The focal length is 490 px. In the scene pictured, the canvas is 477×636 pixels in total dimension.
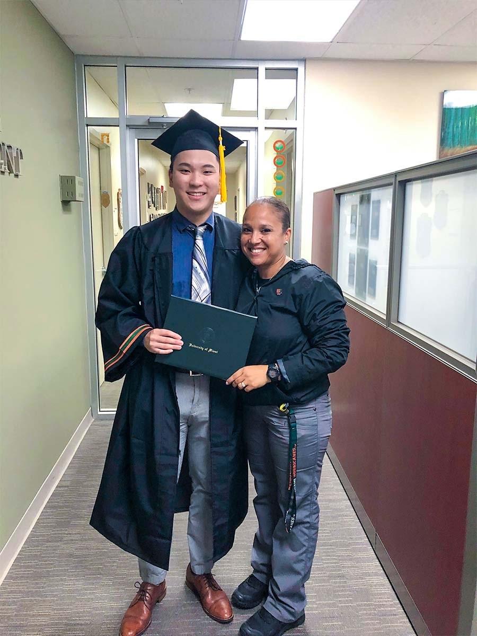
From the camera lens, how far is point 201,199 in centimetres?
153

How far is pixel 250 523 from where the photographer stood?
2402mm

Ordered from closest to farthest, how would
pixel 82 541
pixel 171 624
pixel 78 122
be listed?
pixel 171 624, pixel 82 541, pixel 78 122

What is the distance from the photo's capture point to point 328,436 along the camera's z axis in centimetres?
160

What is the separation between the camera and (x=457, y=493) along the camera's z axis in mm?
1418

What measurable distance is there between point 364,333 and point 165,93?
240cm

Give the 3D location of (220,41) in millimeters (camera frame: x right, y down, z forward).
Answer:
(-107, -1661, 2938)

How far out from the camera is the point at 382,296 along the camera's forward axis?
229 centimetres

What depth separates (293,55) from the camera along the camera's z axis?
3.21 meters

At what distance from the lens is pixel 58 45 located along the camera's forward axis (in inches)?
111

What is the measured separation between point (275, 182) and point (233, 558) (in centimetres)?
248

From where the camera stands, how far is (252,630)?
1662mm

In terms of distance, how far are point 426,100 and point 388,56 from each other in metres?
0.41

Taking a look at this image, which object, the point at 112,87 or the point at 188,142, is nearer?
the point at 188,142

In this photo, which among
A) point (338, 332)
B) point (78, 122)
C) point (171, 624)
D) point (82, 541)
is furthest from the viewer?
point (78, 122)

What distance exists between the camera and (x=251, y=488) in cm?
273

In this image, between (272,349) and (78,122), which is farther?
(78,122)

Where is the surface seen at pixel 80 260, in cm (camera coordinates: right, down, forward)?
(-108, -39, 333)

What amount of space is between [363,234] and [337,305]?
1153 mm

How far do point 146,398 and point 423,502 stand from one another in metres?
0.99

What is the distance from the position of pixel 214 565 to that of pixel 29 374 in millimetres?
1205

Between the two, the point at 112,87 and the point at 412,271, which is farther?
the point at 112,87

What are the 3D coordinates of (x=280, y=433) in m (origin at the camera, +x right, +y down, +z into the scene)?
(0.13, 0.37, 1.54)
